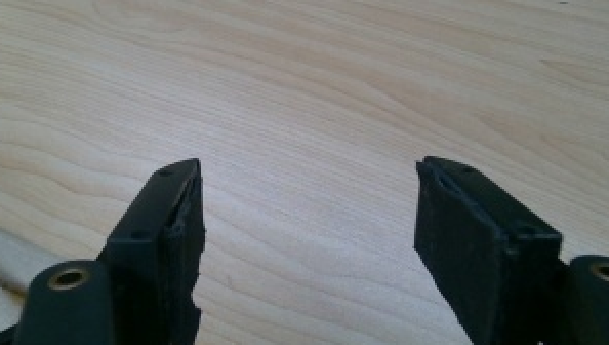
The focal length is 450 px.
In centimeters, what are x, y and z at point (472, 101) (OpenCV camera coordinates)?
(9.2, -3.9, 25.2)

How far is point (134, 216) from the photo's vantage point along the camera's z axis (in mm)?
76

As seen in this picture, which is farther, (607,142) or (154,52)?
(154,52)

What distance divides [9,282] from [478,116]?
24.1 cm

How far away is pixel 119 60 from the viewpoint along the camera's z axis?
270 mm

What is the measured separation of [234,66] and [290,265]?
0.424ft

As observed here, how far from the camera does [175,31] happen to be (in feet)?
0.929

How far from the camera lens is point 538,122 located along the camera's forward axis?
0.245 metres

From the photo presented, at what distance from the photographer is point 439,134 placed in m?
0.240

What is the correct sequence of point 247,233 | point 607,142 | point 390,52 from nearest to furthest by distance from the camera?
point 247,233, point 607,142, point 390,52

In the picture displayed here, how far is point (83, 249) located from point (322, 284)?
0.114m

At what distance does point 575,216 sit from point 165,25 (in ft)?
0.844

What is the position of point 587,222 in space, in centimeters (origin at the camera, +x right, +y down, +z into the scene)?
(13.0, 2.3, 21.4)

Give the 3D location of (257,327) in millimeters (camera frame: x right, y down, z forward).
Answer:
(-20, 65, 188)

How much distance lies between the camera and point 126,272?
0.069 metres

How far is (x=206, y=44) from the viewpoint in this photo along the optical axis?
277 mm

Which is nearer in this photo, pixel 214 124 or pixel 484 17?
pixel 214 124

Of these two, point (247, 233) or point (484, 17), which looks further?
point (484, 17)

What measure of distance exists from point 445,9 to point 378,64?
68 millimetres

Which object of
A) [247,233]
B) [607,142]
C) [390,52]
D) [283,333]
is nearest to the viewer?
[283,333]

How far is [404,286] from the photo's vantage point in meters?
0.198

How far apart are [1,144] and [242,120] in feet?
0.448

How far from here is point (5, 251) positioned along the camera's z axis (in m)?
0.188
